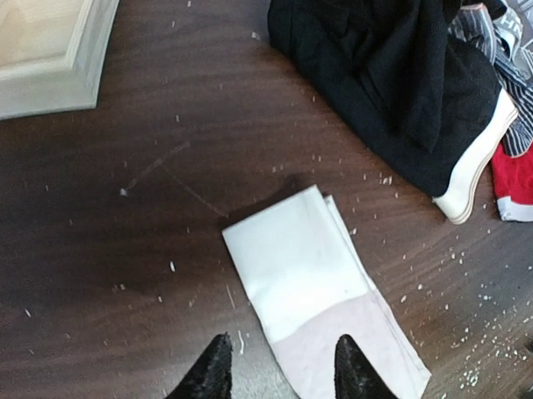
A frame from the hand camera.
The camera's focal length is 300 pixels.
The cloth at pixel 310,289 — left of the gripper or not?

nope

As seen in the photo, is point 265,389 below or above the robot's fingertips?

below

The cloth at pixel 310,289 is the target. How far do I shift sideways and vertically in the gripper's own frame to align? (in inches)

right 0.7 and down 1.8

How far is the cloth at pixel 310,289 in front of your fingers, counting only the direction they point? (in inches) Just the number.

3.1

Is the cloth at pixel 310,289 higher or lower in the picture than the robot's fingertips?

higher

